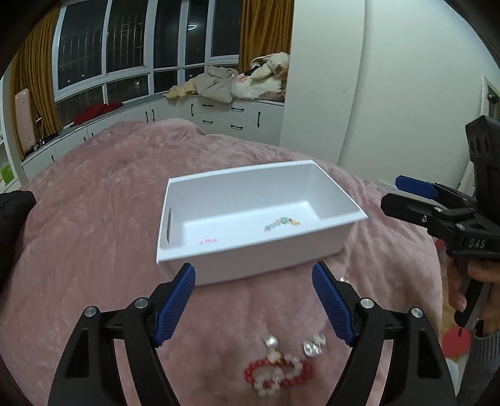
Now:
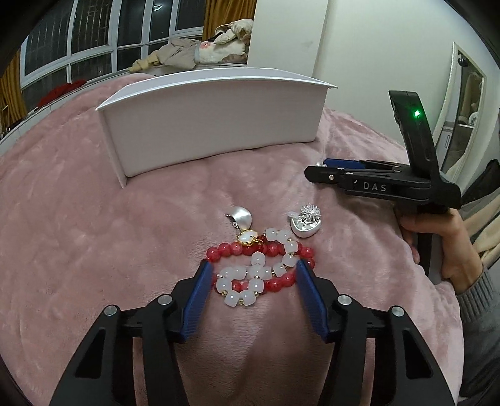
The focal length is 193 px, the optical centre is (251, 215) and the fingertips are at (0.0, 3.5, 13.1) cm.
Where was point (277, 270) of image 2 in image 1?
[288, 377]
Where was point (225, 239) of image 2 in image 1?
[259, 356]
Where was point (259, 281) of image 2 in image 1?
[277, 383]
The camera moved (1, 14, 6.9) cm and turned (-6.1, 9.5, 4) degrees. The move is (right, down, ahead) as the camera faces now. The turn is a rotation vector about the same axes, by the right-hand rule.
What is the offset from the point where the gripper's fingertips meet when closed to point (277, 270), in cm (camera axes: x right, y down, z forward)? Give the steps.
Match in image 1: (288, 377)
Lens distortion: too large to triangulate
Depth ≈ 12.5 cm
Right of the camera = (x - centre x) * depth / focal length = (277 - 251) * 12.5 / 193 = 1.7 cm
Down from the camera = (y - centre y) * depth / focal length = (270 - 215) * 12.5 / 193 = 3.6 cm
Offset = (right, down, depth) - fingertips = (1.7, 3.6, 12.5) - (0.0, 3.5, 13.1) = (1.7, 0.1, -0.6) cm
Between the fingers? yes
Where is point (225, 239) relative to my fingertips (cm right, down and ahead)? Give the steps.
Match in image 1: (259, 356)
Lens distortion: too large to triangulate
Depth ≈ 14.2 cm
Right of the camera = (x - centre x) * depth / focal length = (225 - 251) * 14.2 / 193 = -1.9 cm
Down from the camera = (y - centre y) * depth / focal length = (239 - 215) * 14.2 / 193 = 1.8 cm
Offset = (right, down, depth) - fingertips = (-1.9, 1.8, 14.2) - (0.0, 3.5, 13.1) = (-1.9, -1.7, 1.1) cm
Between the fingers? no
